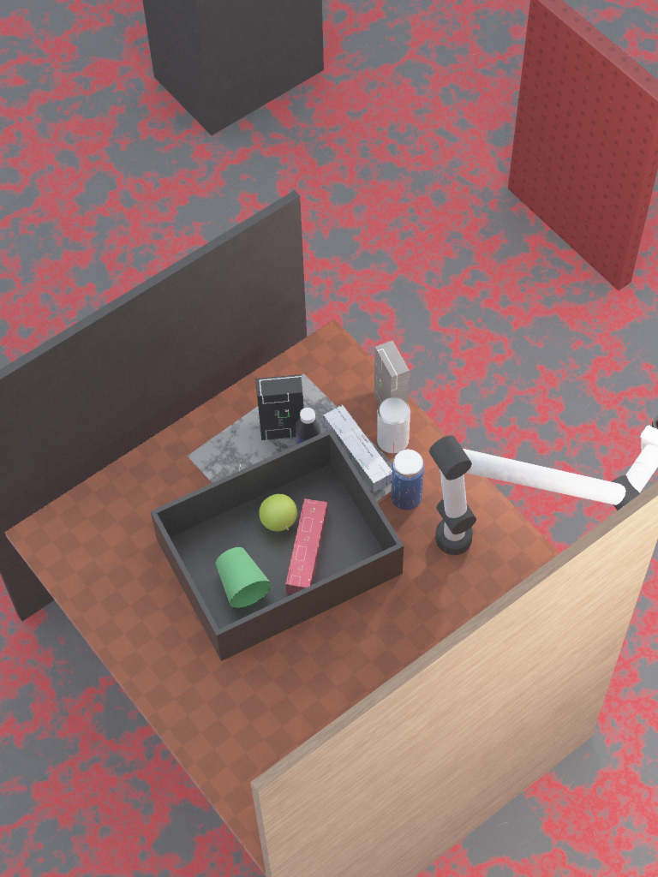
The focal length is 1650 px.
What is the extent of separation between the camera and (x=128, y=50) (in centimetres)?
489.3

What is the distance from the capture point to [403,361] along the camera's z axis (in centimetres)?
333.1

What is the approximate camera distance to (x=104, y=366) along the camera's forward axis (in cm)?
339.5

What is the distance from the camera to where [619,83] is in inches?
152.66

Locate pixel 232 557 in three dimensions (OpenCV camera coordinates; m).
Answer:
(-0.188, 0.233, 3.218)

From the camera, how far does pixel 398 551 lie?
10.466 ft

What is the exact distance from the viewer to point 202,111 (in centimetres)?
466.3

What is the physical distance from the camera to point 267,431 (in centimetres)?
342.1

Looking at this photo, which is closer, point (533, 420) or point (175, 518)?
point (175, 518)

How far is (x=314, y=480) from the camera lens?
3395mm

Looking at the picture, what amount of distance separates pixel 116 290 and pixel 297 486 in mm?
1267

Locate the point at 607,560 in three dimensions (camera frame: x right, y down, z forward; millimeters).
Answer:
(475, 209, 2824)

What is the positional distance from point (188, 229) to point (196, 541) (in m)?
1.452

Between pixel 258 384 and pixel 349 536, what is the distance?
35.8 cm

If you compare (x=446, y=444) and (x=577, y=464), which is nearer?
(x=446, y=444)

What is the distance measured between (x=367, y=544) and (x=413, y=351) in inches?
43.55

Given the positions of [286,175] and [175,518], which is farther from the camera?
[286,175]

